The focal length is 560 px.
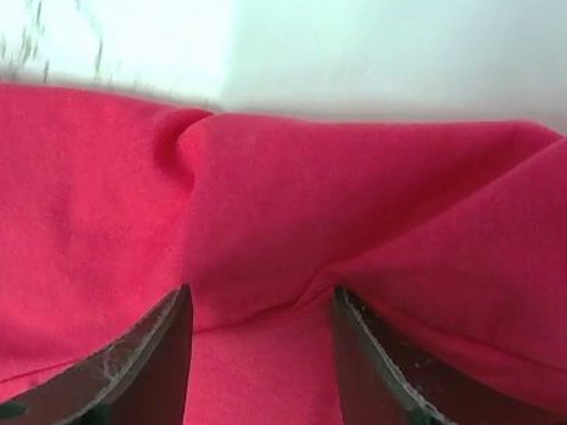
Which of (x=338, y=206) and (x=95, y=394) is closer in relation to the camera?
(x=95, y=394)

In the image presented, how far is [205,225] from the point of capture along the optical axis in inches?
5.73

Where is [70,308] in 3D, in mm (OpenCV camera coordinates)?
(-64, 29, 164)

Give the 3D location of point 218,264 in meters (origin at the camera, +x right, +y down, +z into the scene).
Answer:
(-0.017, 0.014, 0.146)

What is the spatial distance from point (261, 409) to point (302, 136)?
76 mm

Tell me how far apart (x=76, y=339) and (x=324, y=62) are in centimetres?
10.9

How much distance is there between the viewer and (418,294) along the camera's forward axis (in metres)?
0.14

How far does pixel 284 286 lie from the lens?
14.7 centimetres

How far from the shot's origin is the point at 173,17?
0.15 metres

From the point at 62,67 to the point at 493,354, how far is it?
0.476 feet

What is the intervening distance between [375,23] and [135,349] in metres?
0.10

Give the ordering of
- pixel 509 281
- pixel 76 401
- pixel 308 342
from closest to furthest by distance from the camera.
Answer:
pixel 76 401 < pixel 509 281 < pixel 308 342

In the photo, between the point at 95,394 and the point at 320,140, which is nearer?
the point at 95,394

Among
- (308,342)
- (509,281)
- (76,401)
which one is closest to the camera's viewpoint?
(76,401)

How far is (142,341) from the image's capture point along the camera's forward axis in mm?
105

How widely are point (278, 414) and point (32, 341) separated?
0.268 ft

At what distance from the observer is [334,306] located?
0.14 metres

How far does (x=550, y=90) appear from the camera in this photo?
131 mm

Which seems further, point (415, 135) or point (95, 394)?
point (415, 135)

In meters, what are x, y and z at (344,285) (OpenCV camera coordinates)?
(0.015, 0.019, 0.142)

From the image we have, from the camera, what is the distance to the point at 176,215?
15.3 centimetres

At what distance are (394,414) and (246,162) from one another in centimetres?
7.9

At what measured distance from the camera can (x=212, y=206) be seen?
144mm
